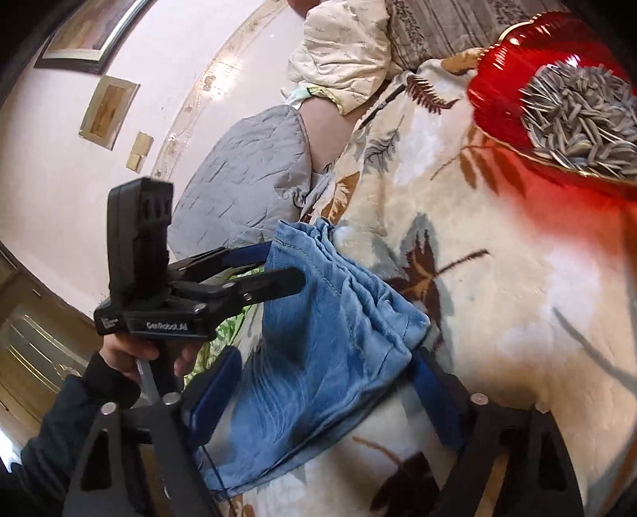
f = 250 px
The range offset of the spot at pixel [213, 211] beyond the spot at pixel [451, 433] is 50.2 centimeters.
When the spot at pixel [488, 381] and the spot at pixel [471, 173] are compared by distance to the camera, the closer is the spot at pixel [488, 381].
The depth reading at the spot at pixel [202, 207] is 59.3 centimeters.
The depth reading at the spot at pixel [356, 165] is 38.2 centimeters.
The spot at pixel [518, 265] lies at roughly 9.1 centimeters from the camera.
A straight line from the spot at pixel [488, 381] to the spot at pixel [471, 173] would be 14.3 centimeters long.
